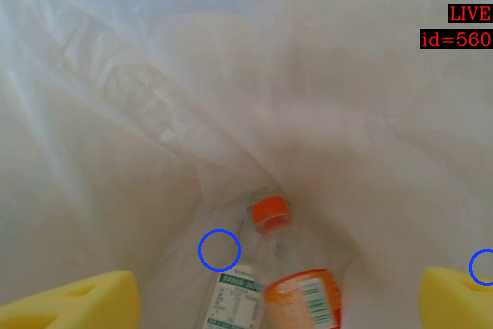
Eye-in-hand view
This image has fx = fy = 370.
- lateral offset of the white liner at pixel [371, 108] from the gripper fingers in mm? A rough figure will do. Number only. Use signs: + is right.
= 48
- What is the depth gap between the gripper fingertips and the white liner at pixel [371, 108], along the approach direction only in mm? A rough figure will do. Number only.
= 106
